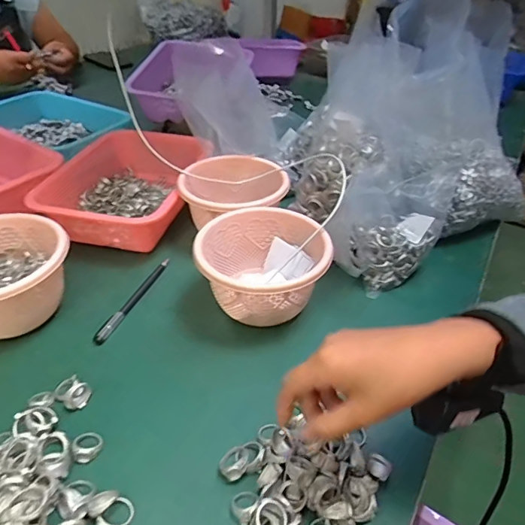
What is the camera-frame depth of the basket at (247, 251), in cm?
49.7
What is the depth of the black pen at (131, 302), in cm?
52.5
